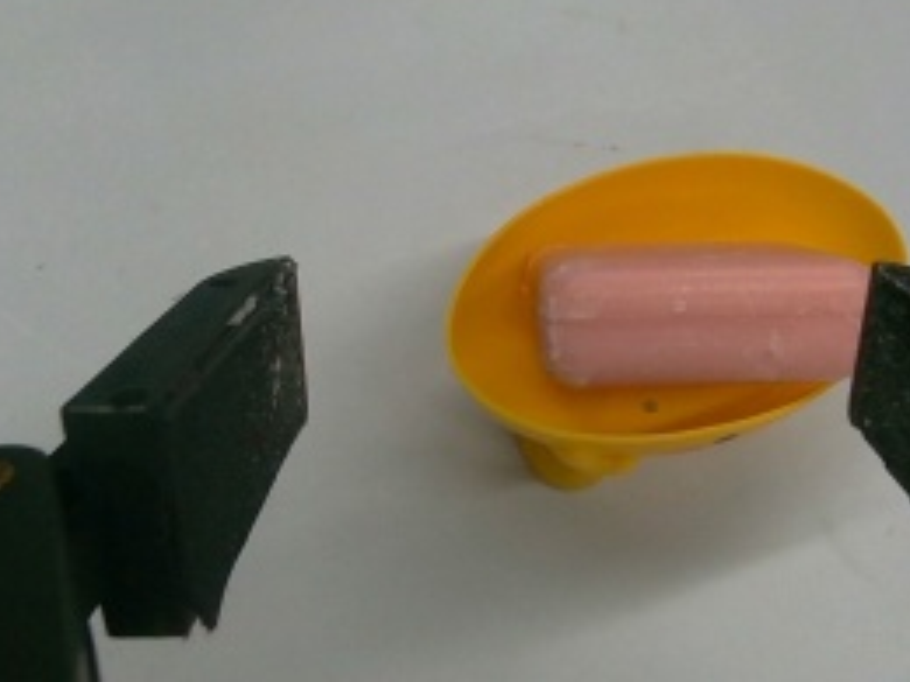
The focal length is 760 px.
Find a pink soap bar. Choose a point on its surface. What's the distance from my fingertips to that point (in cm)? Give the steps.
Where the fingertips would meet: pixel (569, 313), depth: about 11.4 cm
Pink soap bar: pixel (659, 313), depth: about 16.2 cm
Forward = object depth - fingertip depth = 16.2 - 11.4 = 4.8 cm
Right of the fingertips: about 2.4 cm
Down from the fingertips: about 0.3 cm
Total distance = sqrt(forward^2 + right^2 + down^2) = sqrt(4.8^2 + 2.4^2 + 0.3^2) = 5.4 cm
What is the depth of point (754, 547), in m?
0.211
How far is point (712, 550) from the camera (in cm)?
20.9
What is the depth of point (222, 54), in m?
0.290
